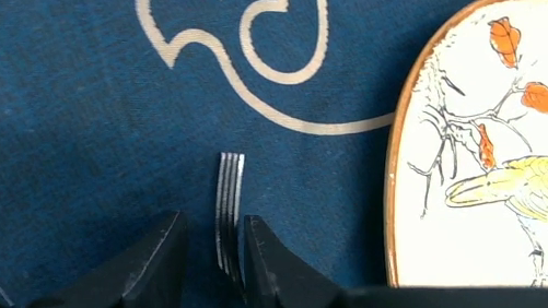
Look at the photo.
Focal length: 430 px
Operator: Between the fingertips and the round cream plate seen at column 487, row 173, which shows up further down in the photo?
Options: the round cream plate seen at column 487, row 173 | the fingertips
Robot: the fingertips
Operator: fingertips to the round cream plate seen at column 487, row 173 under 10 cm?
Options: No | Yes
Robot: No
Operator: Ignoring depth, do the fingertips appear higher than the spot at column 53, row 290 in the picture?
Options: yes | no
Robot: yes
